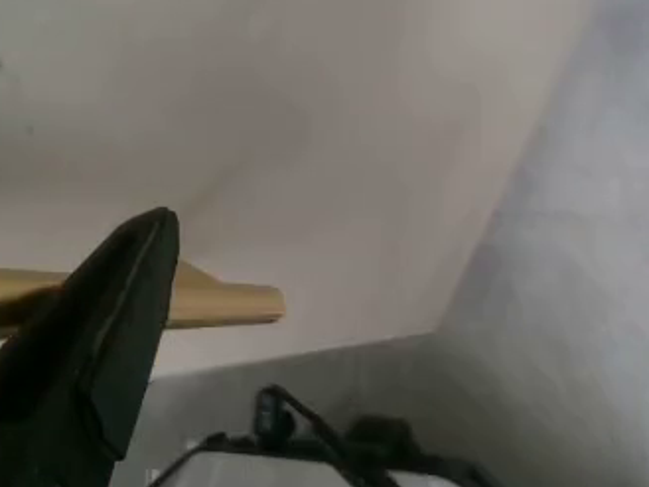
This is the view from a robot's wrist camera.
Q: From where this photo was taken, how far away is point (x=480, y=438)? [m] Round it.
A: roughly 0.72 metres
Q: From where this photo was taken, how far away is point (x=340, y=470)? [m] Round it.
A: roughly 0.52 metres
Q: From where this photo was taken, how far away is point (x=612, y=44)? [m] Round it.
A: roughly 0.70 metres
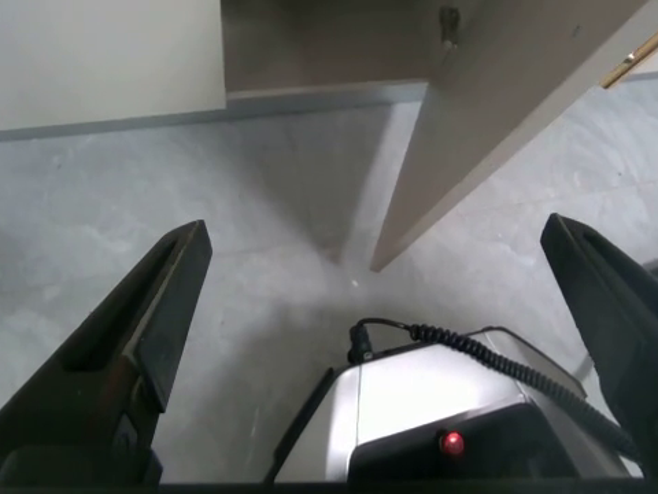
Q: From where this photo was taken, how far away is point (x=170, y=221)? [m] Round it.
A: roughly 0.79 metres
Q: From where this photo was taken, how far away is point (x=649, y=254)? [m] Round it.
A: roughly 0.98 metres
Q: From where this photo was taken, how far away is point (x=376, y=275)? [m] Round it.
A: roughly 0.84 metres
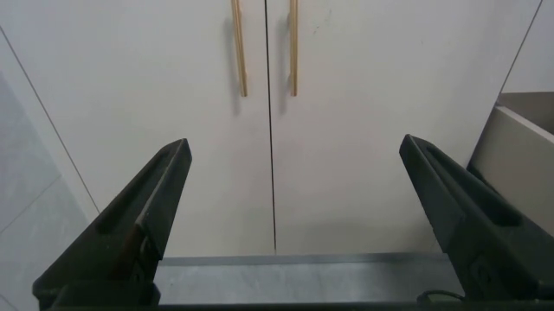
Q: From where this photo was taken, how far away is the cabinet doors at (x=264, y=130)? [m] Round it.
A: roughly 0.50 metres
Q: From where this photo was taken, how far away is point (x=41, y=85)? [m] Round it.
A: roughly 0.45 metres
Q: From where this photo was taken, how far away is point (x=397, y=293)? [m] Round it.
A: roughly 0.75 metres
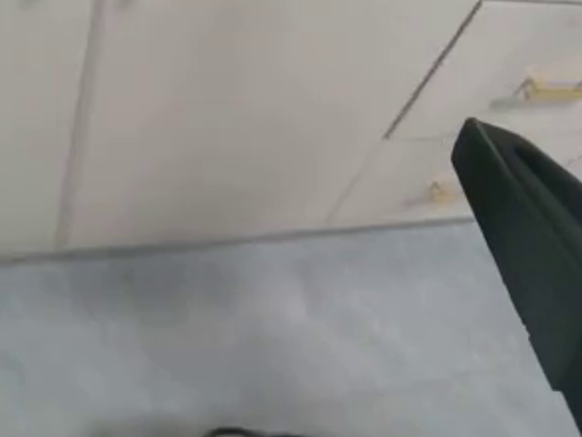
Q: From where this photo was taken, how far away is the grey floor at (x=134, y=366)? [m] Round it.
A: roughly 0.90 metres
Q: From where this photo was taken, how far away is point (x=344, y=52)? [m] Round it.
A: roughly 0.67 metres
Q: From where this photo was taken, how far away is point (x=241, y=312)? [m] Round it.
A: roughly 1.02 metres
